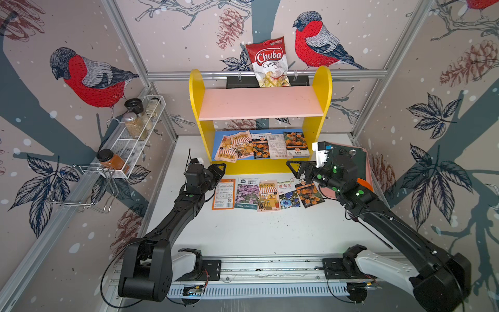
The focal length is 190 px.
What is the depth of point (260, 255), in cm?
79.6
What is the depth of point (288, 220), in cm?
88.6
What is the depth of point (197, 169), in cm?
66.7
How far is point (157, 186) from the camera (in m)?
1.058
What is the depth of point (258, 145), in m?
0.984
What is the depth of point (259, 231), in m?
0.853
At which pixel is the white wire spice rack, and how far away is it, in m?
(130, 139), 0.786 m
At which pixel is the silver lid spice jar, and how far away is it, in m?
(134, 126), 0.725 m
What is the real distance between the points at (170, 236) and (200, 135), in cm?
43.2
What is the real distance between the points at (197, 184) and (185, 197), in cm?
5.9
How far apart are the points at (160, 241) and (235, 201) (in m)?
0.513
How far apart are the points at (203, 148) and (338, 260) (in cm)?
74.2
